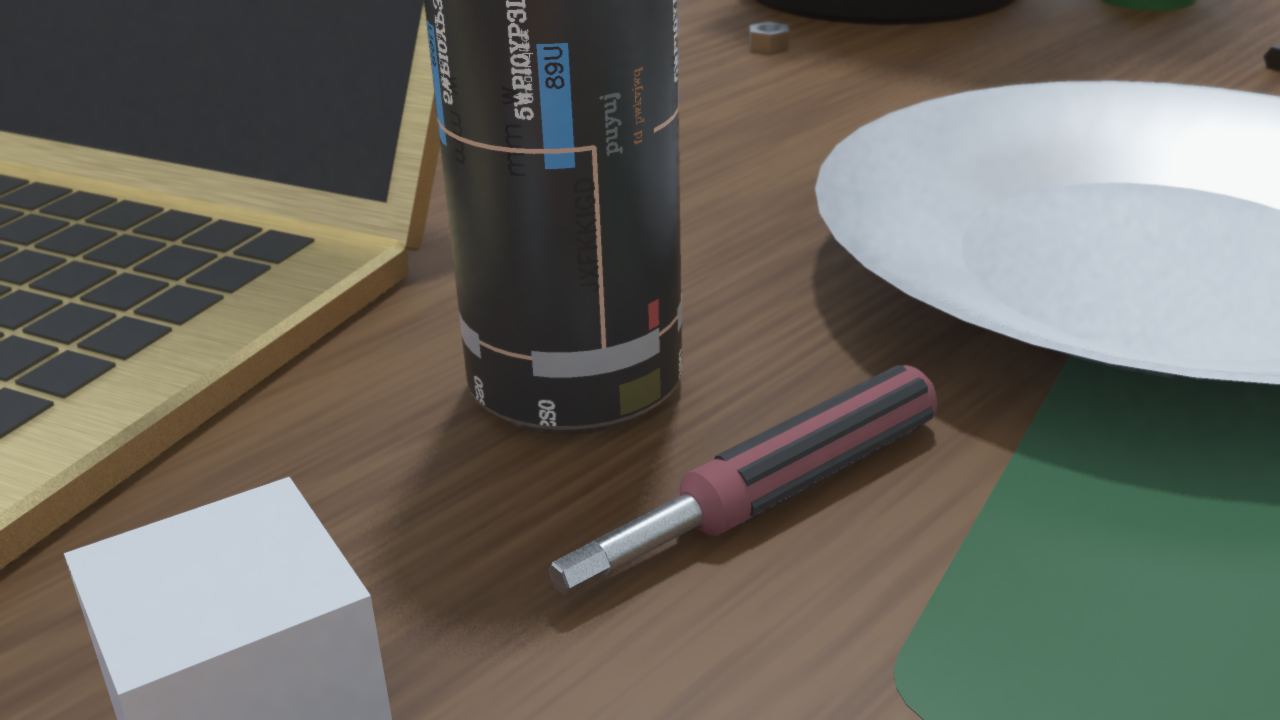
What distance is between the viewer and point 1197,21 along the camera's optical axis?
573 millimetres

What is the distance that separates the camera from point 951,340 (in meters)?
0.34

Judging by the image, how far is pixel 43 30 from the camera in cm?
42.8

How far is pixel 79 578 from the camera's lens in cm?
20.5

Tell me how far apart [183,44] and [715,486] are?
24.5cm

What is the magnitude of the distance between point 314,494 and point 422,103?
0.13 m

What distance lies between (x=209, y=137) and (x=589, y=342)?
17.6 cm

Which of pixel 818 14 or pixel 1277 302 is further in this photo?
pixel 818 14

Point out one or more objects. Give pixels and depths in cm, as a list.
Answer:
- nut (769, 38): 54.6 cm

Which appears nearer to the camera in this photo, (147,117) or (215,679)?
(215,679)

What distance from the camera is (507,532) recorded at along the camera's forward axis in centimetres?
27.4

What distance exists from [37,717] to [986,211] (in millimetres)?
289

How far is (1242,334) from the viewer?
12.89 inches

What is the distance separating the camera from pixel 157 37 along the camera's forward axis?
1.341ft

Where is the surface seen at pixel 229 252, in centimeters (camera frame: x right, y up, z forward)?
(-11.6, 3.0, 36.8)

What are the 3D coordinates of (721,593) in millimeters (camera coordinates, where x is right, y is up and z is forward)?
(16, -46, 255)

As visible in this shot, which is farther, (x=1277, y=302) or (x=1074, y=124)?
(x=1074, y=124)

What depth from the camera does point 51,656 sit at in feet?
0.80
